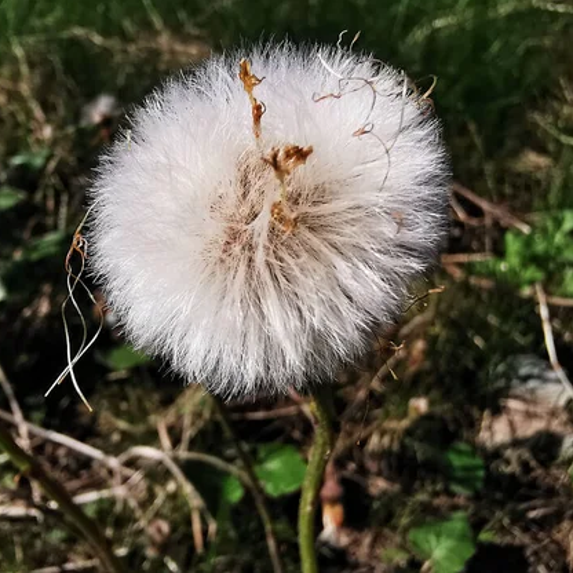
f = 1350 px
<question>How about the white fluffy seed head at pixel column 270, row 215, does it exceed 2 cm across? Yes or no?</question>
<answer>Yes.</answer>
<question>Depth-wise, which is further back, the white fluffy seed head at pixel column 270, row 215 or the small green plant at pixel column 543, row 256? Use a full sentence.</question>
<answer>Of the white fluffy seed head at pixel column 270, row 215 and the small green plant at pixel column 543, row 256, the more distant from the viewpoint is the small green plant.</answer>
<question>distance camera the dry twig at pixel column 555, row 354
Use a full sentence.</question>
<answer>The dry twig at pixel column 555, row 354 has a depth from the camera of 25.9 cm.</answer>
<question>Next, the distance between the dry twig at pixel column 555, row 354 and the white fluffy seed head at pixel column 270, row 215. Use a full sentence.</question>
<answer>Between the dry twig at pixel column 555, row 354 and the white fluffy seed head at pixel column 270, row 215, the distance is 9.8 cm.</answer>
